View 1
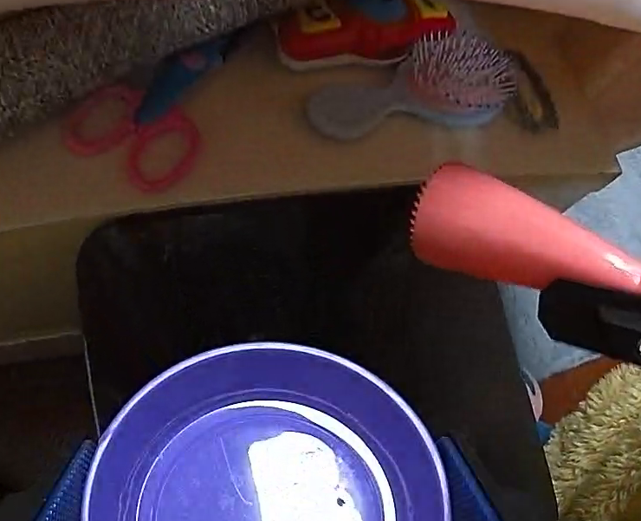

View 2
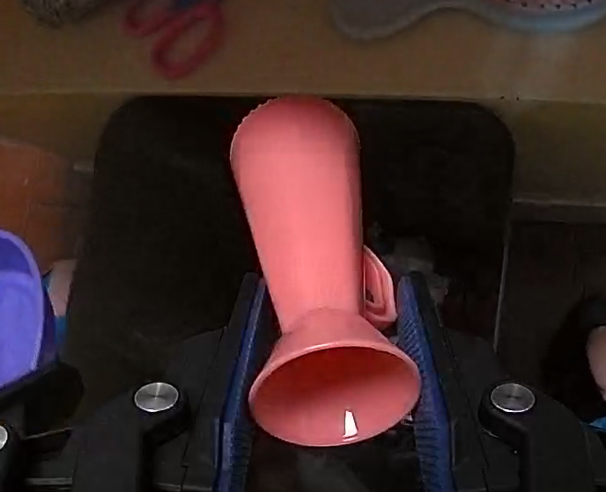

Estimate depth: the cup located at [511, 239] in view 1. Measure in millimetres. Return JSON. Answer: {"estimate_mm": 151}
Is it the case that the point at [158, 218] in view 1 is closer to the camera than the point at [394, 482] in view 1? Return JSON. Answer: {"estimate": false}
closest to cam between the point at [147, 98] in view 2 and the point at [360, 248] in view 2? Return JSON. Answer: {"estimate": "point at [360, 248] in view 2"}
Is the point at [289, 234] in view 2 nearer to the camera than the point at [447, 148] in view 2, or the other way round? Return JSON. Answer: {"estimate": "point at [289, 234] in view 2"}
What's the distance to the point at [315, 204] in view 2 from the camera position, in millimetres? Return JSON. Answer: {"estimate_mm": 120}
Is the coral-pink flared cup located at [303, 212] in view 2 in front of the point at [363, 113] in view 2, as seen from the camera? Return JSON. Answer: {"estimate": true}
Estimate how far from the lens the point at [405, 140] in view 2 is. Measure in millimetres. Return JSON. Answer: {"estimate_mm": 222}
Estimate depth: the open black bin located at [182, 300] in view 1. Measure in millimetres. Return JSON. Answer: {"estimate_mm": 209}
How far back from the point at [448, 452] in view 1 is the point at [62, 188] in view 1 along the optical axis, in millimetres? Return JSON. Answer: {"estimate_mm": 103}
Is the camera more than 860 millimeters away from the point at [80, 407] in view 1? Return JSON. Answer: {"estimate": false}
